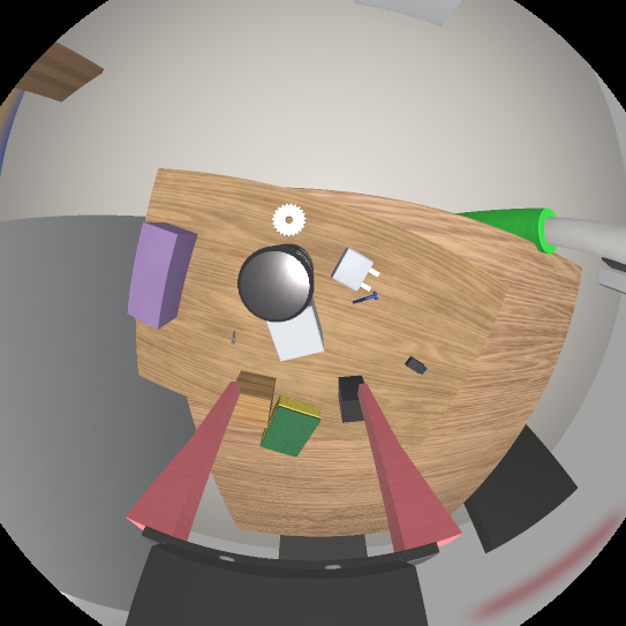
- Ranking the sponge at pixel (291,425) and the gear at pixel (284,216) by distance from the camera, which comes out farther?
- My answer is the sponge.
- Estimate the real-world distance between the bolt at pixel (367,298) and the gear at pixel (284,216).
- 0.153 metres or so.
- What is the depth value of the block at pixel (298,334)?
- Maybe 0.261 metres.
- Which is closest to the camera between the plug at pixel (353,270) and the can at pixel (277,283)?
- The can is closer.
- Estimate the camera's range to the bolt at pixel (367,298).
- It's roughly 0.310 metres from the lens.
